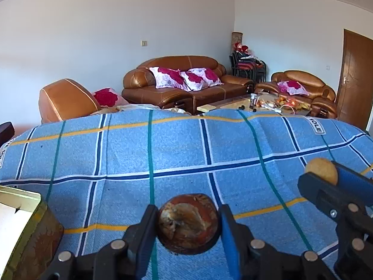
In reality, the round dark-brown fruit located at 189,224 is 3.6 centimeters wide.
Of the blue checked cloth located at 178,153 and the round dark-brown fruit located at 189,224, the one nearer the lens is the round dark-brown fruit.
